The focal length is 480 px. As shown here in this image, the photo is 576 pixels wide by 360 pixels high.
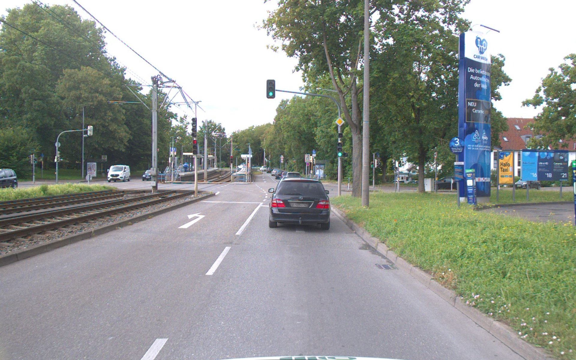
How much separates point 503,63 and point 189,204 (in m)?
18.7

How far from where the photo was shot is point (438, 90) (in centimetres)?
2613

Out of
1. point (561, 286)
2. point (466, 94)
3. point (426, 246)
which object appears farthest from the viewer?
point (466, 94)

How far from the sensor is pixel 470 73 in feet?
71.4

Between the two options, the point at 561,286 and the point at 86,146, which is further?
the point at 86,146

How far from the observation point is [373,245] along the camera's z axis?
11.4 metres

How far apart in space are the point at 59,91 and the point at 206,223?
7376 centimetres

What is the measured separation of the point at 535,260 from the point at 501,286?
1249mm

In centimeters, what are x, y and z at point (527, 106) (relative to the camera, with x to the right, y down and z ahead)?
(1717, -495, 3542)

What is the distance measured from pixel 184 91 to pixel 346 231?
2536 centimetres

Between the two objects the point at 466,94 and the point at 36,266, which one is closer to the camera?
the point at 36,266

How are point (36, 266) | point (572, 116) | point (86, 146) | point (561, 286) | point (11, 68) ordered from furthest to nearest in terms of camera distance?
1. point (86, 146)
2. point (11, 68)
3. point (572, 116)
4. point (36, 266)
5. point (561, 286)

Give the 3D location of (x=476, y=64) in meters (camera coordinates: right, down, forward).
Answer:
(8.34, -4.84, 21.94)

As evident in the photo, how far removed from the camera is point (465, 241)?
8.15 m

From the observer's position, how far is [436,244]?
867cm

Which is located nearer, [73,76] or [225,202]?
[225,202]

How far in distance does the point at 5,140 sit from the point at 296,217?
5591 cm

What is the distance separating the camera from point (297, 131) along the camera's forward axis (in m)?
76.8

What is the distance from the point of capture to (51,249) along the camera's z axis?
30.1 ft

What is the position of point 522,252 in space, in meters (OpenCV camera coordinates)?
(3.28, 1.03, 6.92)

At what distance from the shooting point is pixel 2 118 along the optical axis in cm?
6487

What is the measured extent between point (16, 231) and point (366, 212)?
1008 cm

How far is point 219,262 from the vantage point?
8.70 m
